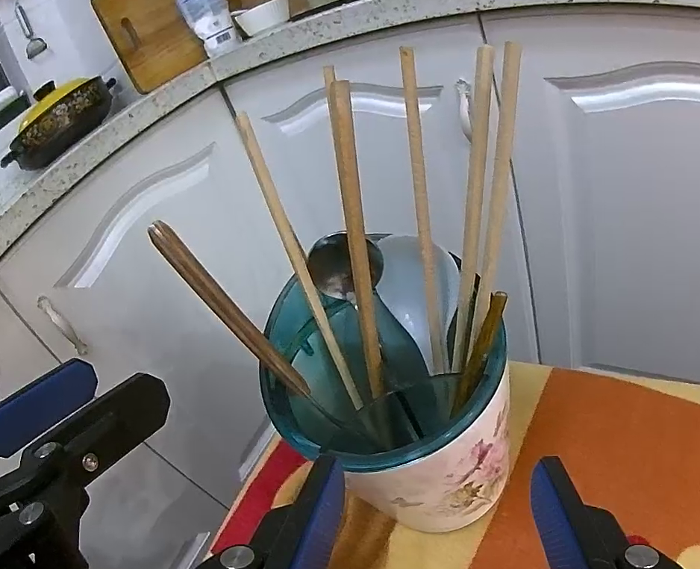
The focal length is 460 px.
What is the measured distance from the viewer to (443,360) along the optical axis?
9.59 inches

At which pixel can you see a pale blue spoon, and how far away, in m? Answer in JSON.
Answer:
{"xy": [418, 284], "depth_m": 0.240}

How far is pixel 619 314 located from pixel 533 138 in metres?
0.299

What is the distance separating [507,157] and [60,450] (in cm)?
17.7

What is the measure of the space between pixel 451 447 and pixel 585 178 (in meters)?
0.445

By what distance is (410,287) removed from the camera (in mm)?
244

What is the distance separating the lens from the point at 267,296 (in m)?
0.868

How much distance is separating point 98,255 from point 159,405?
1.806 feet

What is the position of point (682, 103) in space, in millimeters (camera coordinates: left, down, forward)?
(-330, -207, 361)

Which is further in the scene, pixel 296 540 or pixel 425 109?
pixel 425 109

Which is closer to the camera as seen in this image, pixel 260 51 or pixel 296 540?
pixel 296 540

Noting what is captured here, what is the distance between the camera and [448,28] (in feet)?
1.518

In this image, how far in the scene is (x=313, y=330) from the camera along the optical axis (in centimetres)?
25.9

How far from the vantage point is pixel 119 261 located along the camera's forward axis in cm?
62.0

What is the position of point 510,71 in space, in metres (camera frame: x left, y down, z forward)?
(-0.053, -0.079, 0.146)

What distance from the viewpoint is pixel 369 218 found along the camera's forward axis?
75.5 centimetres

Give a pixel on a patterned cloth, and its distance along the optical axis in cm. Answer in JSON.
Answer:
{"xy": [686, 493], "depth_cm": 19.7}

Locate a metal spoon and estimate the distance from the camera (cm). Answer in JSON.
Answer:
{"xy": [344, 269], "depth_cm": 24.1}

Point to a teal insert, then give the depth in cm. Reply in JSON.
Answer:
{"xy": [307, 345], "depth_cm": 25.6}

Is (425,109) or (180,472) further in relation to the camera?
(180,472)

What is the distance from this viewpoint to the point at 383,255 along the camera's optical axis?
0.244 m

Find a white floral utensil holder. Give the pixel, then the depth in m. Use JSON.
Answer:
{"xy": [453, 471], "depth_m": 0.188}
